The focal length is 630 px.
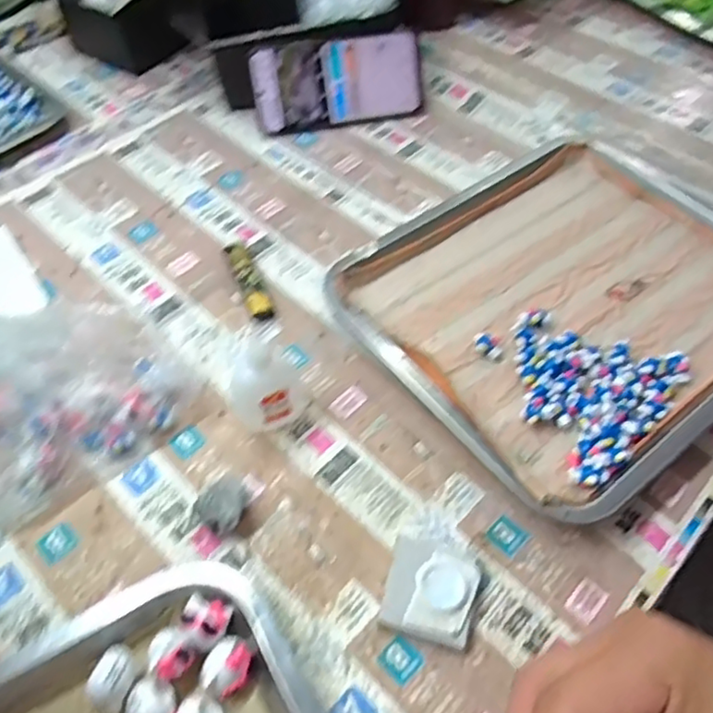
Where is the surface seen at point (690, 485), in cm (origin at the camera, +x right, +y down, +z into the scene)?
(21.3, 8.2, 40.2)

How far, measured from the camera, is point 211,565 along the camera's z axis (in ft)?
1.14

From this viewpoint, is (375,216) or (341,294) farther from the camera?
(375,216)

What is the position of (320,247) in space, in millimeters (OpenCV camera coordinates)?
(-29, -90, 523)

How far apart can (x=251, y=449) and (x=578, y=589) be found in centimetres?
21.6

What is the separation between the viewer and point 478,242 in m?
0.52

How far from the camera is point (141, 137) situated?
1.998 feet

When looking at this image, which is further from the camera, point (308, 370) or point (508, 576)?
point (308, 370)

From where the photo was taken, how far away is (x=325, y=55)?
0.59 metres

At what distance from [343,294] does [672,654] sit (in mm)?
318

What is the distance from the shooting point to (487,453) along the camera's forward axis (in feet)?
1.28

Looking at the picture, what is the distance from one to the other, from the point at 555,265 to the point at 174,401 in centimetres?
31.8

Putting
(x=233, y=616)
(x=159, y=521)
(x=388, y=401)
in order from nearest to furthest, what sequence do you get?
(x=233, y=616), (x=159, y=521), (x=388, y=401)

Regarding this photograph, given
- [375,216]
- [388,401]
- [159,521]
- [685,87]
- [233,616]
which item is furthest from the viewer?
[685,87]

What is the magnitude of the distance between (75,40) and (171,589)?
0.61 metres

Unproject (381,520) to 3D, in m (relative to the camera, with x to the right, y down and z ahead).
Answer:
(0.016, 0.100, 0.387)

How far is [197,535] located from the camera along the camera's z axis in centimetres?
38.1

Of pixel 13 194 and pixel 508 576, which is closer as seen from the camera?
pixel 508 576

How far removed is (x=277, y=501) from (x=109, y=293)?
0.23m

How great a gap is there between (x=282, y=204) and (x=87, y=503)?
0.30 meters

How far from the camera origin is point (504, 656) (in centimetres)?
34.3

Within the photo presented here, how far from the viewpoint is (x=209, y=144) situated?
0.60 metres

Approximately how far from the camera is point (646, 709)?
20.8cm
